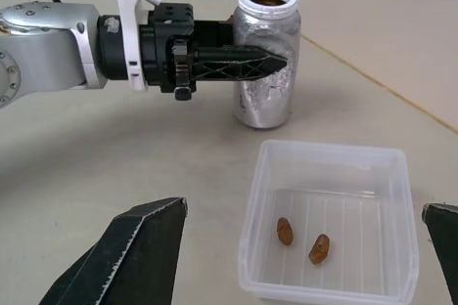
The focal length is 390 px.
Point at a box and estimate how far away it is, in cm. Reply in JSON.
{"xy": [327, 228], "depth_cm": 27.4}
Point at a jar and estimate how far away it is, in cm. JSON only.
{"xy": [267, 99], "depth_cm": 32.0}
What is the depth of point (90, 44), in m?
0.26
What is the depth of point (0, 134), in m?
0.33
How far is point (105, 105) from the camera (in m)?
0.35
